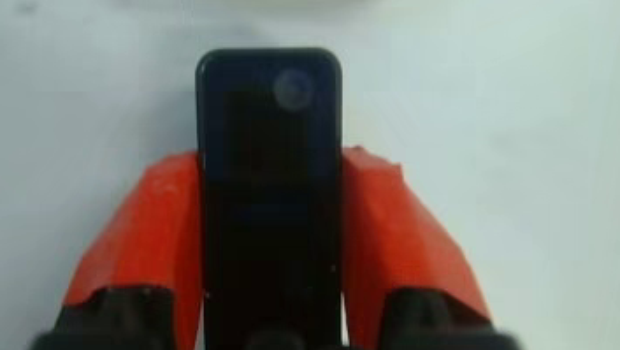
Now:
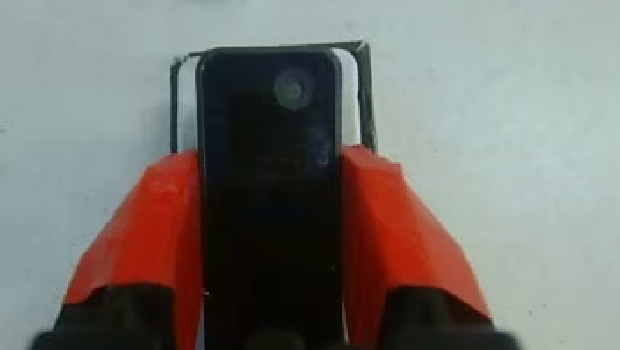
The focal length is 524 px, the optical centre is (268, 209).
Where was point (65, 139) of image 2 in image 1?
out of view
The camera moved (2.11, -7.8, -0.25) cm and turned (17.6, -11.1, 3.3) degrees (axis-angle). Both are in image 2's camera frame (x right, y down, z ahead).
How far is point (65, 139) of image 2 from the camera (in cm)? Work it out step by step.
In image 1: out of view, so can't triangulate
Depth ≈ 14.6 cm
